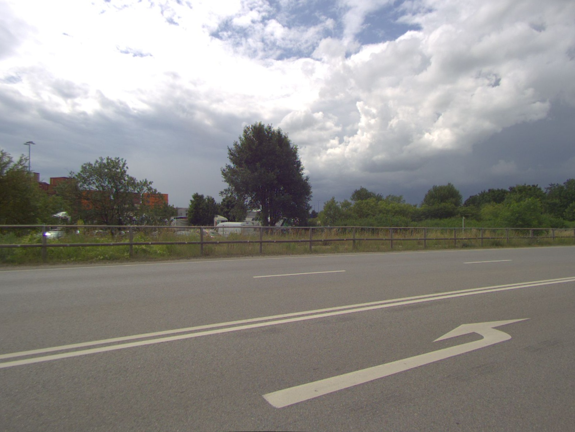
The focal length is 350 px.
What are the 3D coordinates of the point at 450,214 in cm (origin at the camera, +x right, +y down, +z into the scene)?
(2508, -30, 5609)

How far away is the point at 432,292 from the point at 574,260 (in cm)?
1081

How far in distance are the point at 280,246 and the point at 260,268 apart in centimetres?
573

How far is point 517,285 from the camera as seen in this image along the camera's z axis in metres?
8.49

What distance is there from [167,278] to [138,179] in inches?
643

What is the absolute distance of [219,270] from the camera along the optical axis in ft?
31.4

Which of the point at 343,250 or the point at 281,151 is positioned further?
the point at 281,151

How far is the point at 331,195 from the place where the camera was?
4812 cm

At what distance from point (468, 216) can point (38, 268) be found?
55003 millimetres

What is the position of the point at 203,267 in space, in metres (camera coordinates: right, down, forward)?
(-2.39, 1.40, 9.92)

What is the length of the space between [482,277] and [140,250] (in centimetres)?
1109

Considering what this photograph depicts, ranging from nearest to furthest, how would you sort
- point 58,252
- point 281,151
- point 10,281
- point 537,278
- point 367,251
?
point 10,281, point 537,278, point 58,252, point 367,251, point 281,151

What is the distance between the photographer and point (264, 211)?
1617 inches

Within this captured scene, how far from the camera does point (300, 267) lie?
10629 millimetres

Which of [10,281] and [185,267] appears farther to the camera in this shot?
[185,267]

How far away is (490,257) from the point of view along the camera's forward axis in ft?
48.8

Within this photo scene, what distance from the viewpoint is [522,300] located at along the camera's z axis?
6826mm

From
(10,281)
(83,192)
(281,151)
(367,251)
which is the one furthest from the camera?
(281,151)

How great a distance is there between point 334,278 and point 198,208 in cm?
5980

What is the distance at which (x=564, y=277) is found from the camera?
32.8ft

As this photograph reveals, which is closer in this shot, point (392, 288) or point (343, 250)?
point (392, 288)

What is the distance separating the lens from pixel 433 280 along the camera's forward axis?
8.94 meters

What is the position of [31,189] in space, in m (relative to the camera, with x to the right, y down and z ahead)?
(-13.07, -1.29, 17.36)
